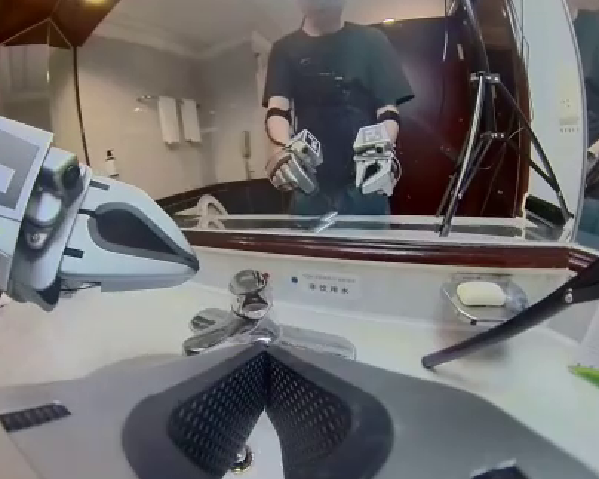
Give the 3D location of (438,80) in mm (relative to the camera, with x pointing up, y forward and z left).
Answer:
(963, 1122, -894)

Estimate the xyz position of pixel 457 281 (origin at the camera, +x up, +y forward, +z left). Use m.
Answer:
(-0.055, 0.268, -0.207)

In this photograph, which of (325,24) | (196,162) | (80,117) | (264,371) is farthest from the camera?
(196,162)

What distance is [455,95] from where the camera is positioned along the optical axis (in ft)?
3.700

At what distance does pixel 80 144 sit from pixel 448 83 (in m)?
2.262

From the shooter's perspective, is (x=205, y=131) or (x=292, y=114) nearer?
(x=292, y=114)

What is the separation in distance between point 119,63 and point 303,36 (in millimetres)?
1328

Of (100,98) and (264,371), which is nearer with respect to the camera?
(264,371)

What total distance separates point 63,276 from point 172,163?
5.740 ft

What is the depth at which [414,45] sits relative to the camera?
3.525 ft

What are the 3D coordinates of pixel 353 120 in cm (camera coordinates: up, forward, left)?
(43.0, 75.9, -20.7)

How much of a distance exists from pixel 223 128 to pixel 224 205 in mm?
708

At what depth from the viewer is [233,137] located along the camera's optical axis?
1.791 meters

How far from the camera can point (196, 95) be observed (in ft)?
5.296

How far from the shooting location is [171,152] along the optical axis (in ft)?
4.844

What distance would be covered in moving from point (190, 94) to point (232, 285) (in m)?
2.014

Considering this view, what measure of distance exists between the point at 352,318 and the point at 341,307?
0.076 feet

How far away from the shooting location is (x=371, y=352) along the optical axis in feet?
0.938

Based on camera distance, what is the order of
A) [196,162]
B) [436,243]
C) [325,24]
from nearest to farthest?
[436,243] < [325,24] < [196,162]

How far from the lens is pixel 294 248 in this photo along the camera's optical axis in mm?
344

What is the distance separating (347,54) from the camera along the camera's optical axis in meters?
0.667

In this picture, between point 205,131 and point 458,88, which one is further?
point 205,131

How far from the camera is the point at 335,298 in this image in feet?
1.171
